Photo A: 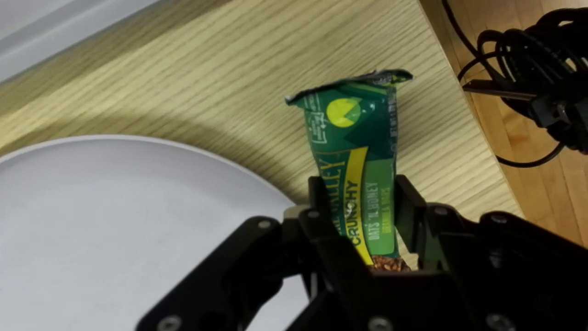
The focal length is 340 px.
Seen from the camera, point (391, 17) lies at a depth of 17.4 centimeters.
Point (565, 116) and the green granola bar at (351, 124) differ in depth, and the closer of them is the green granola bar at (351, 124).
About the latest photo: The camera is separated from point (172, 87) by 18.2 centimeters.
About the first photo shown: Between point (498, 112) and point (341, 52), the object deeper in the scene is point (498, 112).
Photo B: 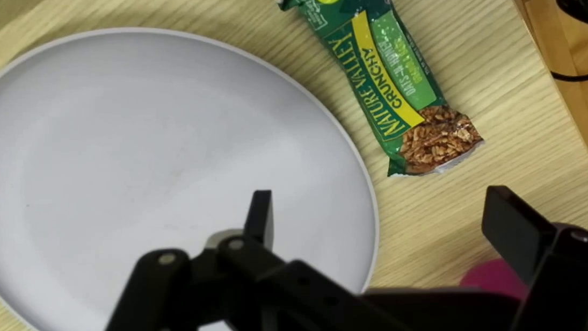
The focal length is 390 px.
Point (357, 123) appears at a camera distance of 23.6 centimeters.
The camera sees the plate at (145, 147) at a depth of 24.1 centimeters.
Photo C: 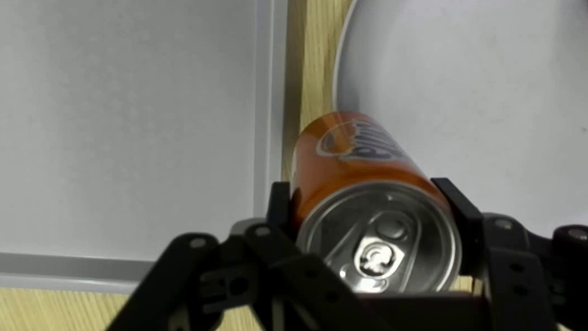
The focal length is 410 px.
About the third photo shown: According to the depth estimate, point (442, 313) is 8.9 centimeters from the camera.
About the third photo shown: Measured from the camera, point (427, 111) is 26.7 centimeters away.
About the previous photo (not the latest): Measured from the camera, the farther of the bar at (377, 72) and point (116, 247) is point (116, 247).
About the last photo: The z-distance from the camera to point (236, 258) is 11.6 centimeters.
